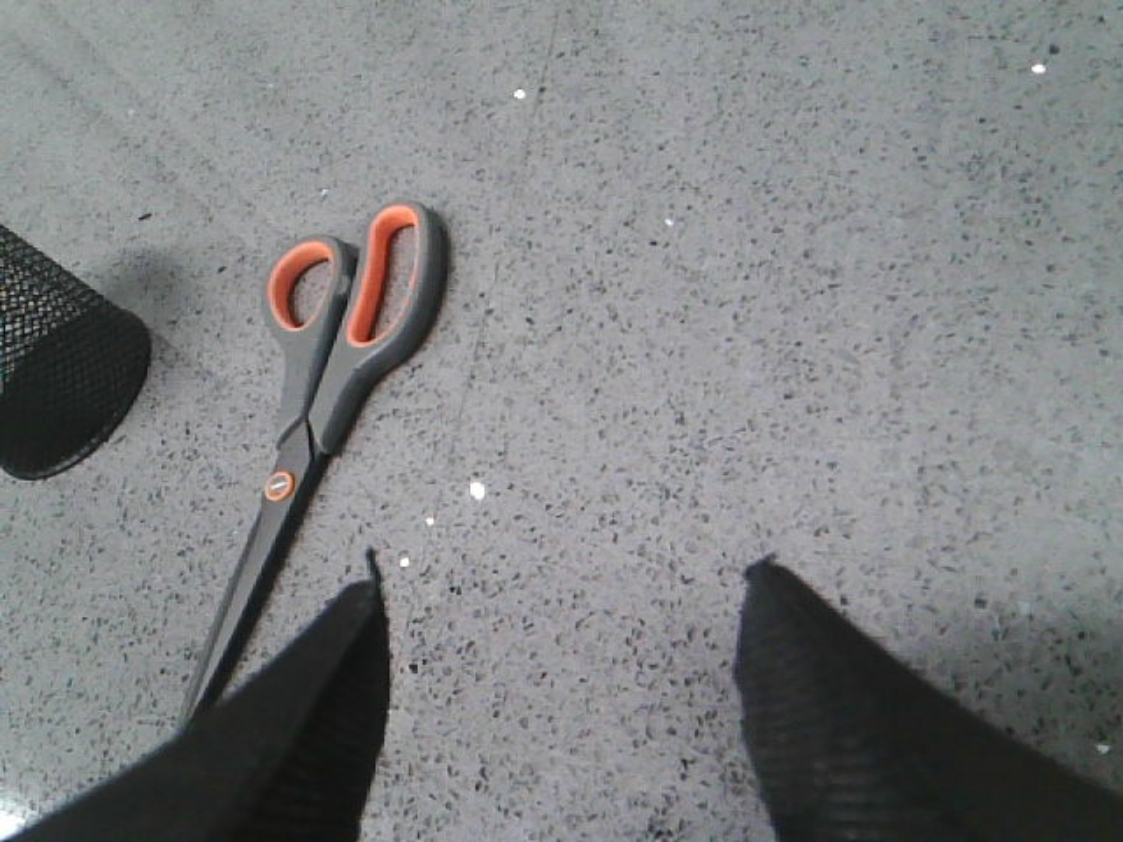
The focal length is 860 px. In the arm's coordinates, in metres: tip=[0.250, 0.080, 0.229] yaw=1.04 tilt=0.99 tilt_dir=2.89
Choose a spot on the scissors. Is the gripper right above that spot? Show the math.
Scissors: at (337, 358)
Where the gripper would land: (766, 769)
Gap right in the image ≈ -0.126 m
Gap up in the image ≈ 0.145 m
Image right, in the arm's axes = (cos(yaw), sin(yaw)) = (cos(1.04), sin(1.04)) = (0.506, 0.862)
Image up, in the arm's axes = (-sin(yaw), cos(yaw)) = (-0.862, 0.506)
Move = gap right * image right + gap up * image up = -0.126 * (0.506, 0.862) + 0.145 * (-0.862, 0.506) = (-0.189, -0.035) m
Goal = tip + move = (0.250, 0.080) + (-0.189, -0.035) = (0.061, 0.045) m
Length of the move = sqrt((-0.189)^2 + (-0.035)^2) = 0.192 m
Lined up (within 0.02 m)? 0.192 >= 0.02, so no
